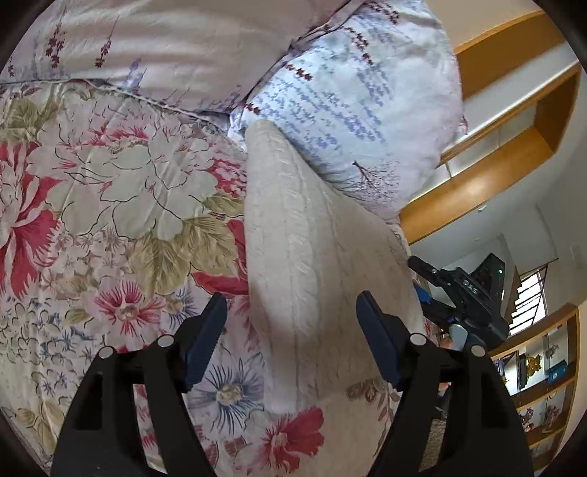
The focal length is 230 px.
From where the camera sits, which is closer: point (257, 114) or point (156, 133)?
point (156, 133)

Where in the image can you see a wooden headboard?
[513,121]

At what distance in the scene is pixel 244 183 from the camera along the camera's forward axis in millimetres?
210

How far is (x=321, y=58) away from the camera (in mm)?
190

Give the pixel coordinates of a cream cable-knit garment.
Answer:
(311,249)

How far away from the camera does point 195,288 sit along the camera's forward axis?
0.427 feet

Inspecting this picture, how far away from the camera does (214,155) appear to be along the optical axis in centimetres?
19.8

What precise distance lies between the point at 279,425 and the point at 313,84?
31.7cm

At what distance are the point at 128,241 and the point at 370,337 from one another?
14.2cm

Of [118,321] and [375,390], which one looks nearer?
[118,321]

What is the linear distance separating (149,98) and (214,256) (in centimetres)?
17.4

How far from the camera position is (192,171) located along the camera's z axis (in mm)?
170

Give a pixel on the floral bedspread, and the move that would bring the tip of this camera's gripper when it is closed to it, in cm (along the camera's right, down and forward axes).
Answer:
[110,191], offset (-11.9, -6.6, -2.1)

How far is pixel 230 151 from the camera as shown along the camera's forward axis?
21.7 cm

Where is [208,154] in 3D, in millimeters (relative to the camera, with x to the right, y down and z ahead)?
(-79, -81, 193)

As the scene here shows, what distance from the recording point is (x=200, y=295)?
13.0 centimetres

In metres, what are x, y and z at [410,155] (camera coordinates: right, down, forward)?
(0.195, -0.139, 0.317)

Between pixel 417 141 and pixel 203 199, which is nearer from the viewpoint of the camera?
pixel 203 199

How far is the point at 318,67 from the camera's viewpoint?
19.6 centimetres

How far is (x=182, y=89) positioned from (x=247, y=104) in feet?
0.264
